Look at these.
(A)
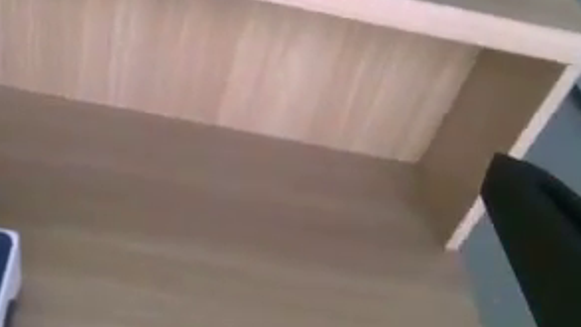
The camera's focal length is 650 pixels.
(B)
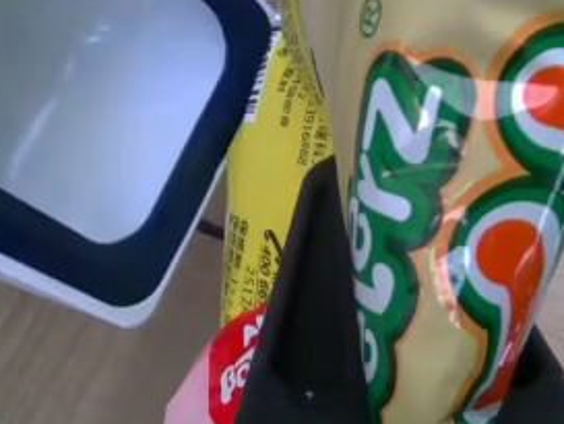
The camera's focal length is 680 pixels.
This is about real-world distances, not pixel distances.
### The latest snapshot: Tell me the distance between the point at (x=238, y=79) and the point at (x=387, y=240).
0.119 m

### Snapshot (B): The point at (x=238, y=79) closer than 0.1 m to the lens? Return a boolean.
false

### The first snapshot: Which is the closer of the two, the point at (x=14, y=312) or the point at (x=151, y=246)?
the point at (x=14, y=312)

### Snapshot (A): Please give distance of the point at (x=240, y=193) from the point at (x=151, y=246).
0.118 m

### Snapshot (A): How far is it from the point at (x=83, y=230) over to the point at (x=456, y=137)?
0.389 m

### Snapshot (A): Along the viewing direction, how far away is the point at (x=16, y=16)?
0.630 m

